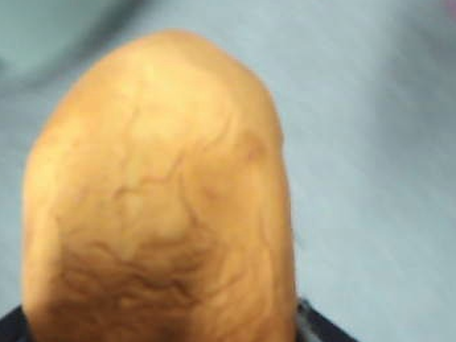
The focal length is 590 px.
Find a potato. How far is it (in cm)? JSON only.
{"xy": [157, 264], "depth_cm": 9.3}
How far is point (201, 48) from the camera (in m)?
0.11
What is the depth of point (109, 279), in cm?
9.5
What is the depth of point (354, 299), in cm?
29.7
